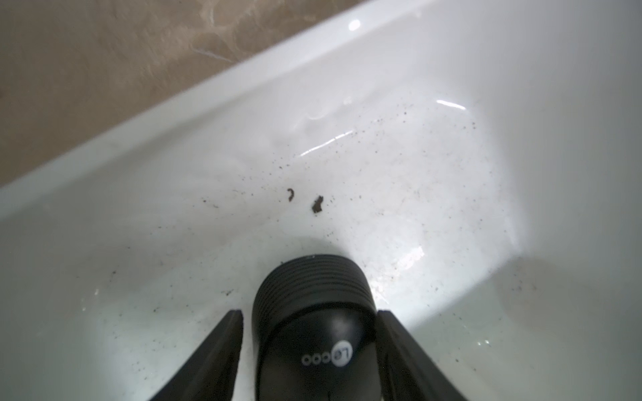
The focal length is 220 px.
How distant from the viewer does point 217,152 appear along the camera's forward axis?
10.3 centimetres

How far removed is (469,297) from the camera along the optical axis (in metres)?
0.12

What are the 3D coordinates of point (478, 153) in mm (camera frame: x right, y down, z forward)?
(84, -19, 112)

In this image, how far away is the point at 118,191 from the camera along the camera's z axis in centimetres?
10.2

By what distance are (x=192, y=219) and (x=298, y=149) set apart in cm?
5.8

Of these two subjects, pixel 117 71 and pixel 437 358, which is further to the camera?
pixel 437 358

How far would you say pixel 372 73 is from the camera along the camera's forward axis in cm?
10.4

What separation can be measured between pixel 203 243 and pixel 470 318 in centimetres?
14.4

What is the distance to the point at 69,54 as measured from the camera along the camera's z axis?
0.10 meters

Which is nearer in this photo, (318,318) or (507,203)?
(318,318)

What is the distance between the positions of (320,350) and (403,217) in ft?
0.22

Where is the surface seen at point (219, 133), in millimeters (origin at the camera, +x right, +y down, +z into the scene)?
(-42, -26, 103)

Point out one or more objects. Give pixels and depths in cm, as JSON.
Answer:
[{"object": "black Lecoo mouse", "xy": [314, 284], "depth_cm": 8.9}, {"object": "white storage box", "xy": [382, 166], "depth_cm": 10.9}]

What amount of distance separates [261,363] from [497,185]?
13.4 cm

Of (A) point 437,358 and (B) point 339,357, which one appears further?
(A) point 437,358

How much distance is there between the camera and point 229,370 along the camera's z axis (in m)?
0.08

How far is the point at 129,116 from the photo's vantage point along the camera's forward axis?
3.92 inches

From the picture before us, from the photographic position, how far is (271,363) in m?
0.08
